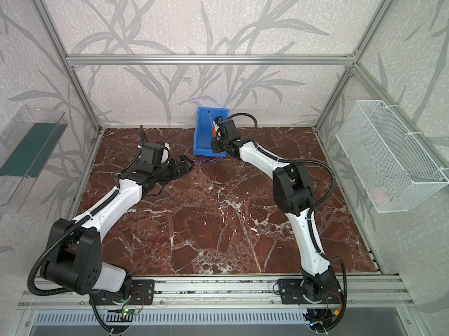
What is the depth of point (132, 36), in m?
0.908
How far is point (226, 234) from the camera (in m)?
0.880
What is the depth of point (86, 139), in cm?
118.7
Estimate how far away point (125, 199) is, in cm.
55.2
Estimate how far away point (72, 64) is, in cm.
96.7
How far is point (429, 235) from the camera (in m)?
0.687
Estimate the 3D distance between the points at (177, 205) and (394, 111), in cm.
83.9
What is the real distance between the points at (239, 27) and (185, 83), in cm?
33.5
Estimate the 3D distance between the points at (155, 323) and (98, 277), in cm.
37.5
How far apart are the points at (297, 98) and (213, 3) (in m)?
0.611
